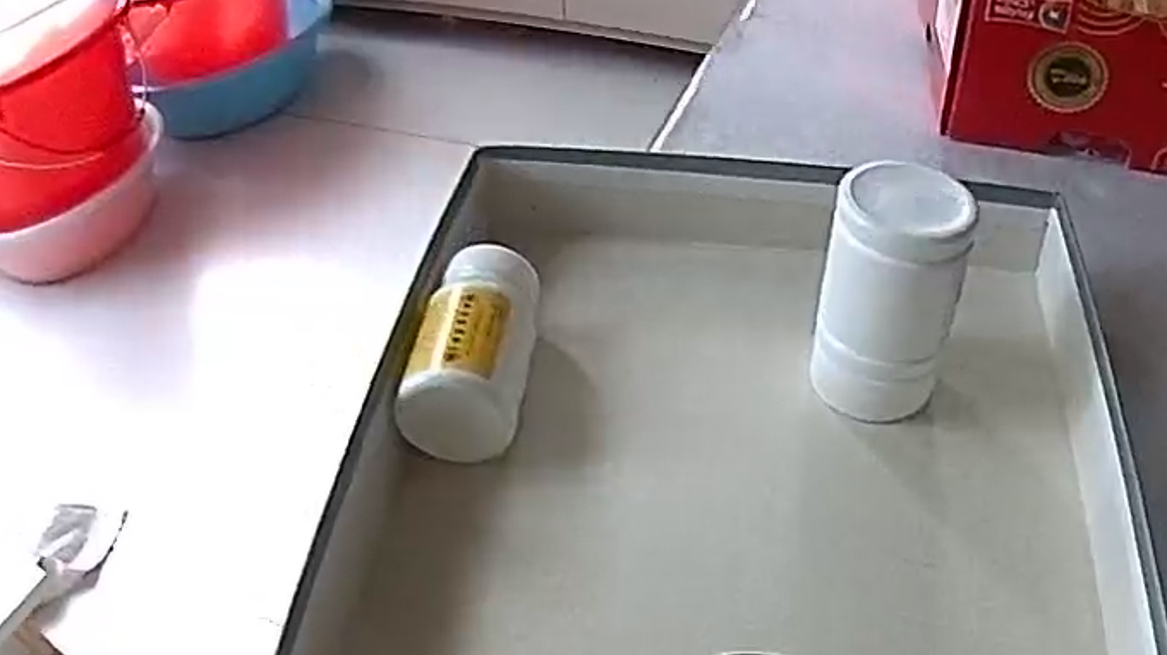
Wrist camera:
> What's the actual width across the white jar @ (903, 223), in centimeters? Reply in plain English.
About 3.7 cm.
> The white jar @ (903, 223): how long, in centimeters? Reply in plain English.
My estimate is 7.6 cm.
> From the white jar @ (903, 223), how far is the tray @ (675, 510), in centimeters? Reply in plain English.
Looks like 9.9 cm.
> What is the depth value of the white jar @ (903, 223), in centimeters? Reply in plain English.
Close to 26.7 cm.
